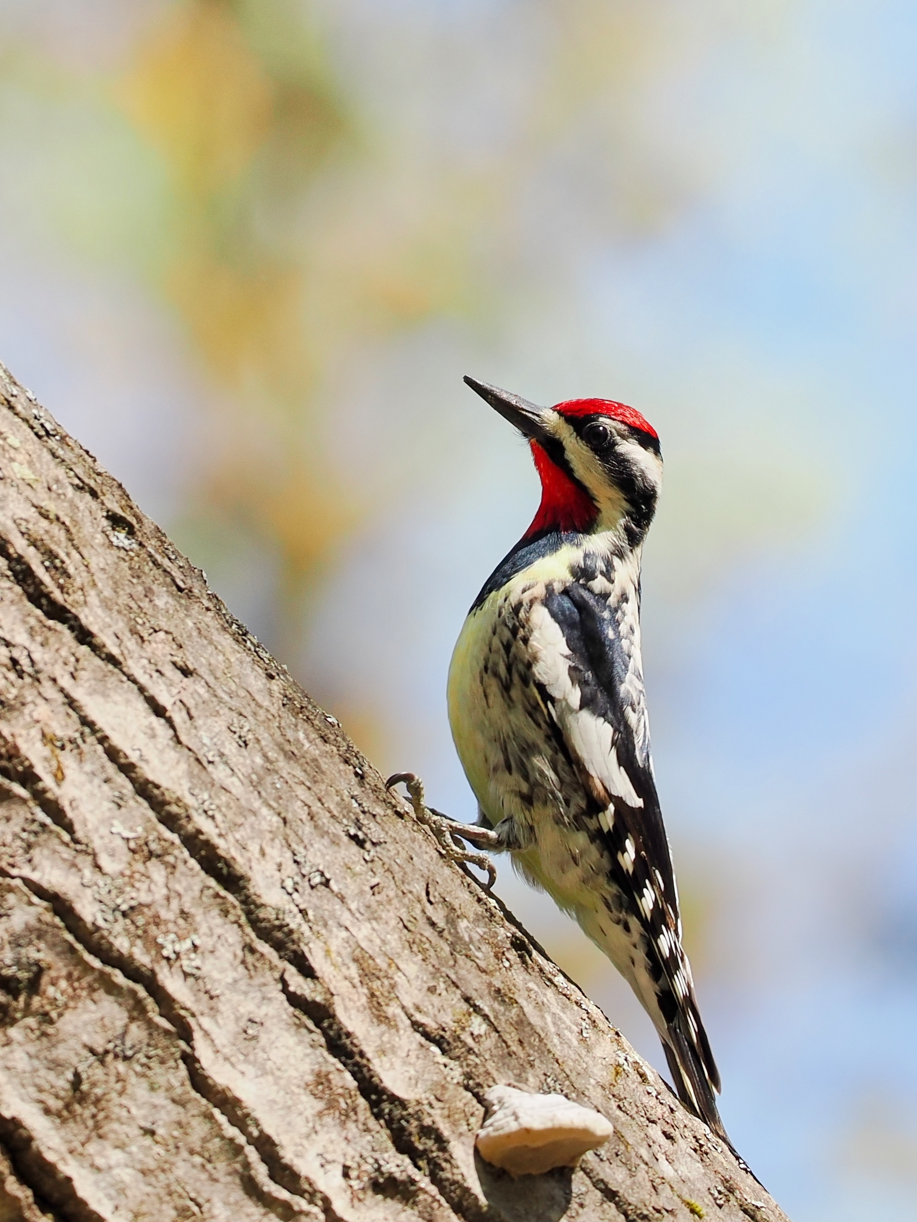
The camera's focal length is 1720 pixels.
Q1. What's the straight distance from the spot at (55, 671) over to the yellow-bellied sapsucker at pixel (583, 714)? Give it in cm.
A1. 16.8 cm.

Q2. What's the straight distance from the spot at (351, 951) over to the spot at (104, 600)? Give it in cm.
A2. 6.6 cm.

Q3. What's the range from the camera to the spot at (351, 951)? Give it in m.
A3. 0.265 m.

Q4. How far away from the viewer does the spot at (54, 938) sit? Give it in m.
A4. 0.248 m.

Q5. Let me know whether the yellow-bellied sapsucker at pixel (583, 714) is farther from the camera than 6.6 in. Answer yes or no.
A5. Yes.

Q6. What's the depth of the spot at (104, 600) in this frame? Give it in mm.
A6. 266 mm.

